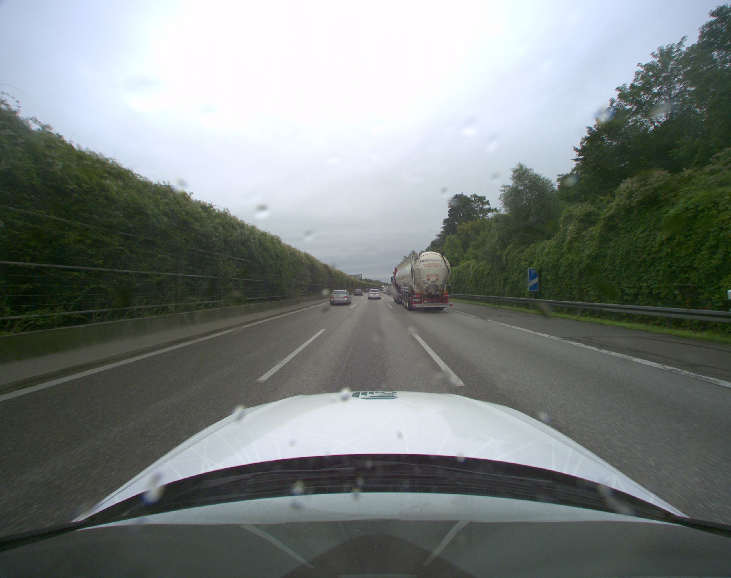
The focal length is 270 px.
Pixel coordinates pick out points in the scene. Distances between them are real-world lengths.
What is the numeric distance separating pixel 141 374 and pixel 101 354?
1.75m

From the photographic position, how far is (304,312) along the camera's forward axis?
18.0 metres

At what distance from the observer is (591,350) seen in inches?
251

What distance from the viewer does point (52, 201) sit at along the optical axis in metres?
5.76

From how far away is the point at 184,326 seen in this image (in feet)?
28.5

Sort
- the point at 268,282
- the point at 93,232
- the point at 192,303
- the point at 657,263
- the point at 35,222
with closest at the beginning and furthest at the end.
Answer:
the point at 35,222
the point at 93,232
the point at 192,303
the point at 657,263
the point at 268,282

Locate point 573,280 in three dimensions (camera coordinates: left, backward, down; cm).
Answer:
(-1159, -1563, -42)

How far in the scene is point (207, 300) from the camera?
10.4 metres

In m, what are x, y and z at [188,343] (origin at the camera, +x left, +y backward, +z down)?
(5.31, -7.97, 1.61)

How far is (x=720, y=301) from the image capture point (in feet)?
30.0

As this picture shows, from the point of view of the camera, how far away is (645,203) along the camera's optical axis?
12005 millimetres

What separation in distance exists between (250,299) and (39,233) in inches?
372

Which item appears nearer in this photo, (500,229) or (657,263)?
(657,263)

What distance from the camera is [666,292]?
1070 cm

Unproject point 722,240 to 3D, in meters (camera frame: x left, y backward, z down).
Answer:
(-11.23, -8.72, -1.48)

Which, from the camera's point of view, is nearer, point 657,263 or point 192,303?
point 192,303

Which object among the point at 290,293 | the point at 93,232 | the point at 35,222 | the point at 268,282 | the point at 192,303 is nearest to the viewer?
the point at 35,222

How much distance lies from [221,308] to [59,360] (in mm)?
5798

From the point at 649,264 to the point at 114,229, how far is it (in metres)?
18.6

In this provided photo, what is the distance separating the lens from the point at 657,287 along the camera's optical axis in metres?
11.1

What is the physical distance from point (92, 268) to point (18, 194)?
1.98 metres

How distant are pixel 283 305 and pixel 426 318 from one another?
9.86m

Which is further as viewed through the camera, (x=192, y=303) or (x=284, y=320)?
(x=284, y=320)
